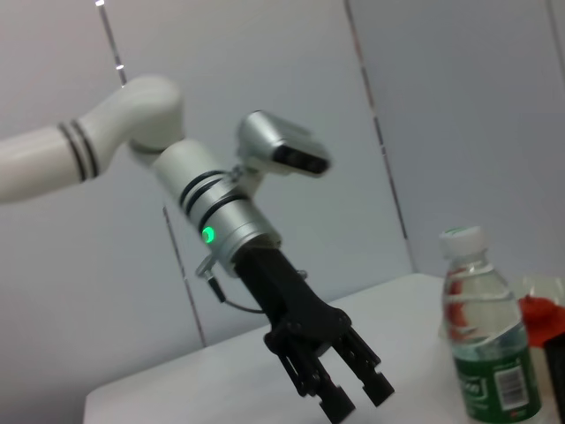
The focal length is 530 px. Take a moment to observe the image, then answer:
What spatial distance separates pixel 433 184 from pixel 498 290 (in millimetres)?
475

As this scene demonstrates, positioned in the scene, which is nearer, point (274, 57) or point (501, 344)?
point (501, 344)

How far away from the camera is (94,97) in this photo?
0.841 meters

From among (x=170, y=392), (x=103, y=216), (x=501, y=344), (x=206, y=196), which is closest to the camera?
(x=501, y=344)

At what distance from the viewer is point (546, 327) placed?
0.514m

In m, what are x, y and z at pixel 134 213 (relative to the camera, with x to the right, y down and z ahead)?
(-0.250, 0.000, 0.870)

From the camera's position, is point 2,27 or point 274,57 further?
point 274,57

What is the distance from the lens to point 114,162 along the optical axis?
2.802ft

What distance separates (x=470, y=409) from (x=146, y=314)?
0.591 meters

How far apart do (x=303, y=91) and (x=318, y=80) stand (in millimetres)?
33

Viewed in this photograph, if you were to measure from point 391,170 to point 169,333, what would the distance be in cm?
48.2

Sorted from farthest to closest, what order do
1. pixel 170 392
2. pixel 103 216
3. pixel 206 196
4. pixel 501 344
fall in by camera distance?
pixel 103 216
pixel 170 392
pixel 206 196
pixel 501 344

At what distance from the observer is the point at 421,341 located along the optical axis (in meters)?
0.681

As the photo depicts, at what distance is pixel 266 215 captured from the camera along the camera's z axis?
924 millimetres

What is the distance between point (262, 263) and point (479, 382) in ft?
0.653

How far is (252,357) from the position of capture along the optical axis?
0.779 meters

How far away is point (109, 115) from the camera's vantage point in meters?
0.503

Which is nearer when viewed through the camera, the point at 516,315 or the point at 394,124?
the point at 516,315

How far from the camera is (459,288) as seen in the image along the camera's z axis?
1.364ft

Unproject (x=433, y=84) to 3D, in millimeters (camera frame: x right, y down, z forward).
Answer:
(215, -191, 795)

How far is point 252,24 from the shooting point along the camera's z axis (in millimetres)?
899

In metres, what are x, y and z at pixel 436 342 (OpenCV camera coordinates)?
(0.184, 0.161, 0.669)

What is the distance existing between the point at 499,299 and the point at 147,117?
0.346 metres
